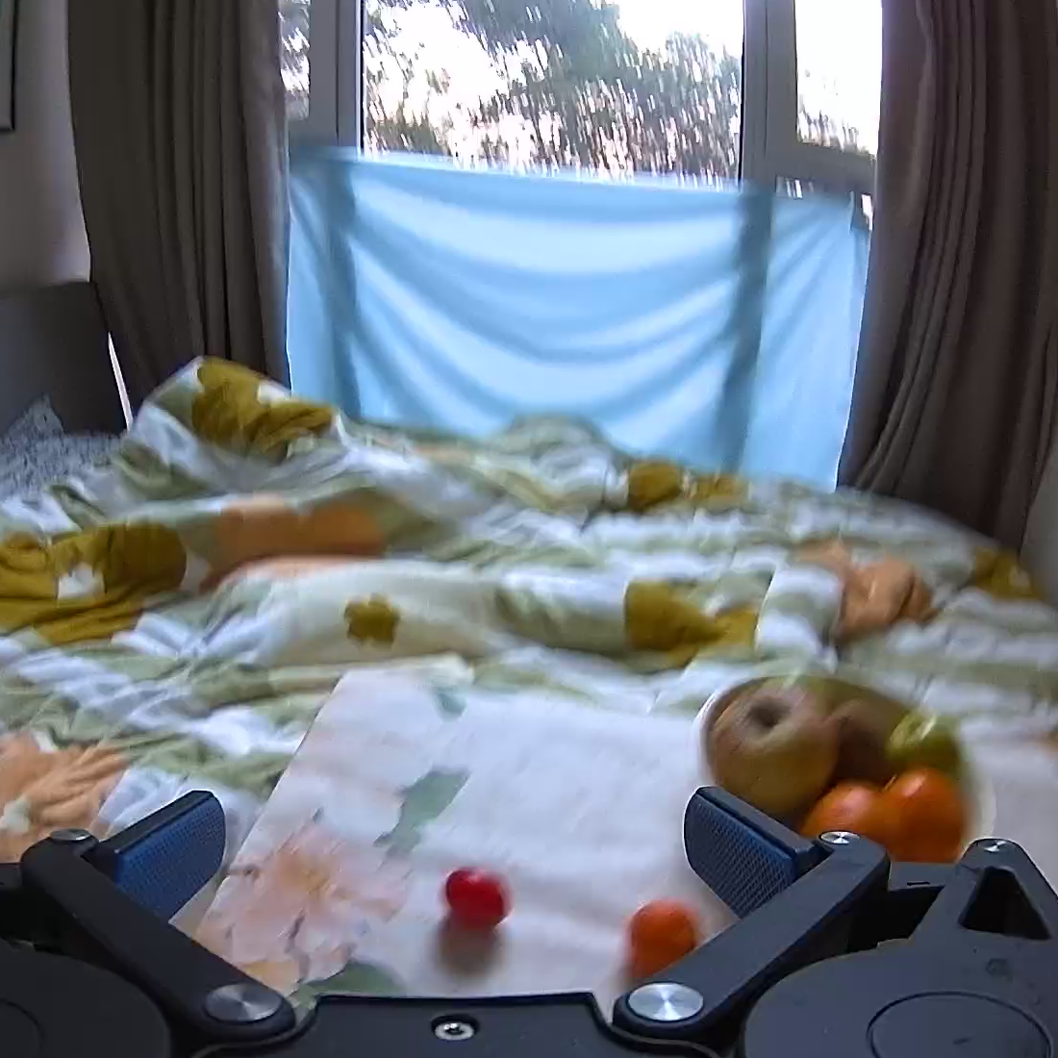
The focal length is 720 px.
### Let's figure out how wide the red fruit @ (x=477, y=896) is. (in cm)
3 centimetres

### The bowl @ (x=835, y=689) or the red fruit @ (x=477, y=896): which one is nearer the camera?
The red fruit

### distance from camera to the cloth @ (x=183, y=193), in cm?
117 centimetres

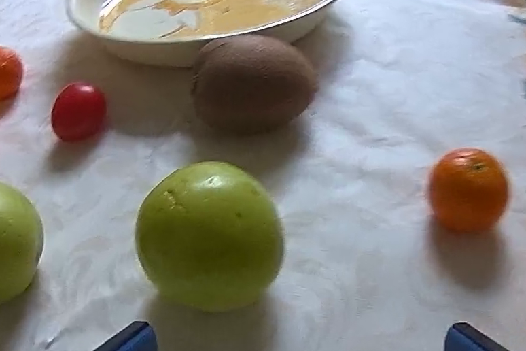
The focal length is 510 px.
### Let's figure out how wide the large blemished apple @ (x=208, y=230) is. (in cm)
5 centimetres

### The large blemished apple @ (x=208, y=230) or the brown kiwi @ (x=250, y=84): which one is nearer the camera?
The large blemished apple

